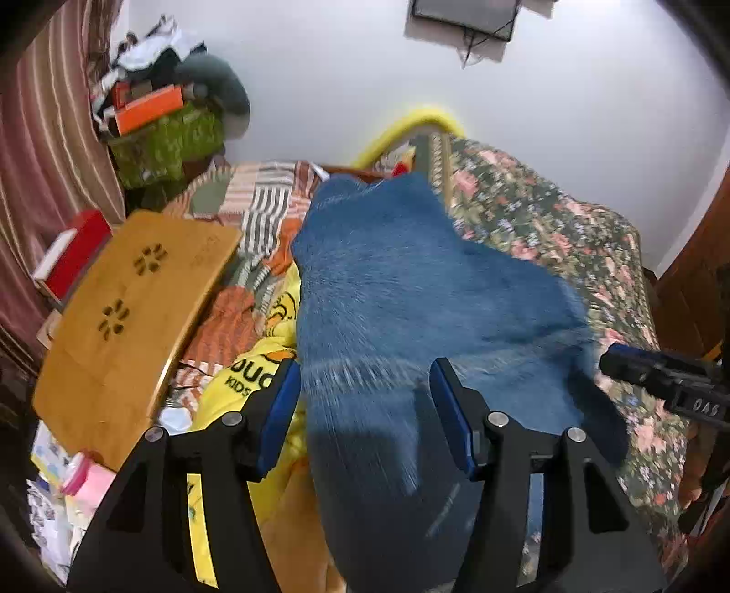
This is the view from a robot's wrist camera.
ok so the spot at <467, 147> and the spot at <397, 458>, which one is further away from the camera in this shot
Return JSON.
Answer: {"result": "spot at <467, 147>"}
Of the spot at <258, 193> and the spot at <263, 420>, which one is farther from the camera? Return JSON.
Answer: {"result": "spot at <258, 193>"}
What is the distance between the camera and the spot at <388, 206> in centimeters? Return JSON.
Answer: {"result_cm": 19.6}
